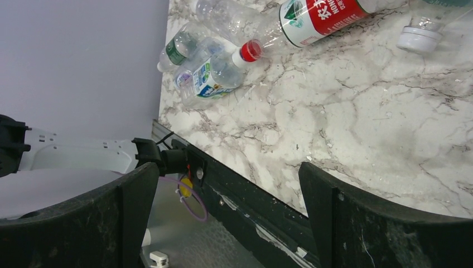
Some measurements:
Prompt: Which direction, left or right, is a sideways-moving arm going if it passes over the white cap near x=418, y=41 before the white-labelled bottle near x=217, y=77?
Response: Left

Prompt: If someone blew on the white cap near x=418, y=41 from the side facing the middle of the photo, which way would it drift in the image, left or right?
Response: Right

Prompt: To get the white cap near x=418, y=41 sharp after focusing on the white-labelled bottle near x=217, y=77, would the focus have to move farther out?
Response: No

